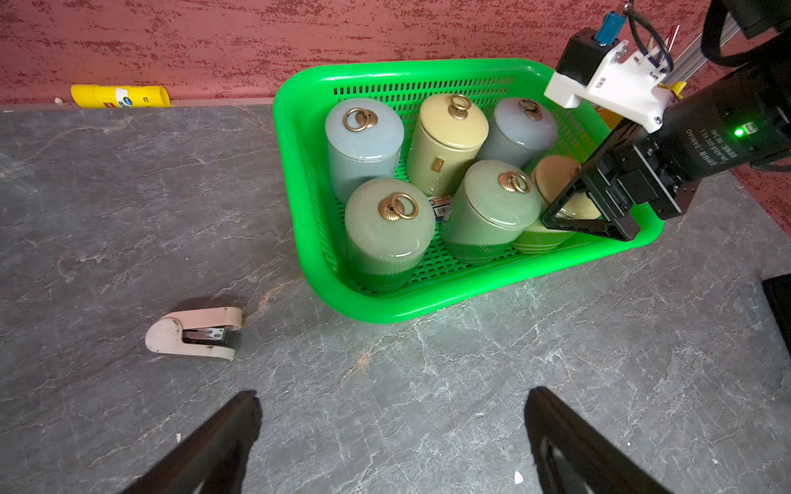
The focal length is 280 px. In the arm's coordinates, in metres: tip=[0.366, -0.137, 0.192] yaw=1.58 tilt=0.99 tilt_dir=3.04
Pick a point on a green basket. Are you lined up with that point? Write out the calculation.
Green basket: at (384, 314)
Spot straight below the gripper: (359, 408)
Error right in the picture ≈ 0.009 m
Error up in the picture ≈ 0.053 m
Picture right, in the arm's axes = (cos(yaw), sin(yaw)) = (cos(1.58), sin(1.58)) = (-0.009, 1.000)
Picture up, in the arm's axes = (-sin(yaw), cos(yaw)) = (-1.000, -0.009)
Move = error right × picture right + error up × picture up = 0.009 × (-0.009, 1.000) + 0.053 × (-1.000, -0.009) = (-0.053, 0.009) m
Target = tip + move = (0.366, -0.137) + (-0.053, 0.009) = (0.313, -0.128) m
Length of the move = √((-0.053)² + 0.009²) = 0.054 m
Lined up (within 0.02 m)? 0.054 ≥ 0.02, so no
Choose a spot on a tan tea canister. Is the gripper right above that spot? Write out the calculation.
Tan tea canister: at (552, 175)
Spot straight below the gripper: (359, 408)
Error right in the picture ≈ 0.184 m
Error up in the picture ≈ 0.197 m
Picture right, in the arm's axes = (cos(yaw), sin(yaw)) = (cos(1.58), sin(1.58)) = (-0.009, 1.000)
Picture up, in the arm's axes = (-sin(yaw), cos(yaw)) = (-1.000, -0.009)
Move = error right × picture right + error up × picture up = 0.184 × (-0.009, 1.000) + 0.197 × (-1.000, -0.009) = (-0.199, 0.182) m
Target = tip + move = (0.366, -0.137) + (-0.199, 0.182) = (0.167, 0.045) m
Length of the move = √((-0.199)² + 0.182²) = 0.270 m
Lined up (within 0.02 m)? 0.270 ≥ 0.02, so no
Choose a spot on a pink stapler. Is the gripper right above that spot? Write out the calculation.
Pink stapler: at (195, 331)
Spot straight below the gripper: (359, 408)
Error right in the picture ≈ -0.146 m
Error up in the picture ≈ 0.054 m
Picture right, in the arm's axes = (cos(yaw), sin(yaw)) = (cos(1.58), sin(1.58)) = (-0.009, 1.000)
Picture up, in the arm's axes = (-sin(yaw), cos(yaw)) = (-1.000, -0.009)
Move = error right × picture right + error up × picture up = -0.146 × (-0.009, 1.000) + 0.054 × (-1.000, -0.009) = (-0.053, -0.146) m
Target = tip + move = (0.366, -0.137) + (-0.053, -0.146) = (0.313, -0.283) m
Length of the move = √((-0.053)² + (-0.146)²) = 0.155 m
Lined up (within 0.02 m)? 0.155 ≥ 0.02, so no
